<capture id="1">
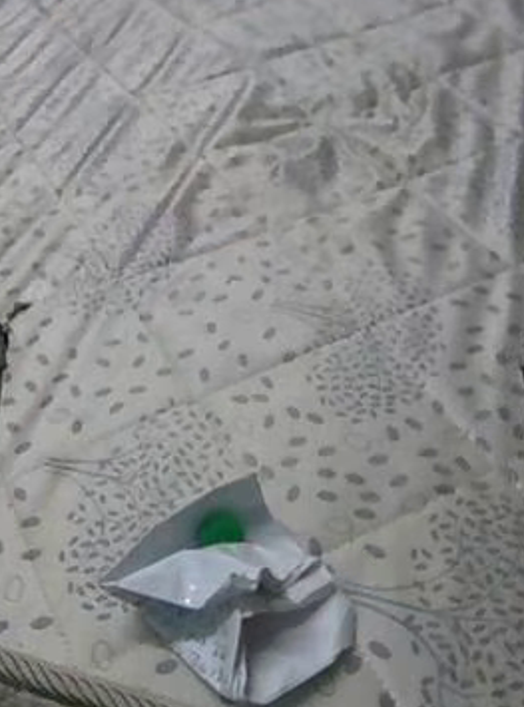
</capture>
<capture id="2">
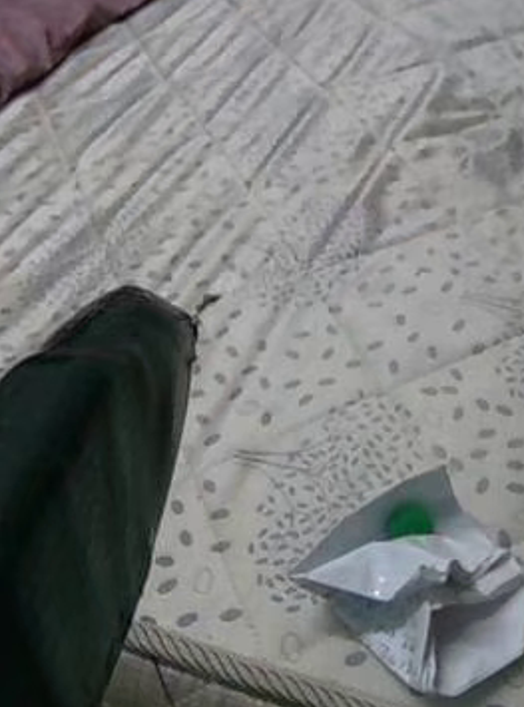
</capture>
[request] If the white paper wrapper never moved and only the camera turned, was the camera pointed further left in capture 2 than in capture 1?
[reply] Yes.
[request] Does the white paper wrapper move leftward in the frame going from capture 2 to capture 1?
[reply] Yes.
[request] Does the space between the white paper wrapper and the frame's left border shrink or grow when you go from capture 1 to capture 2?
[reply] Grow.
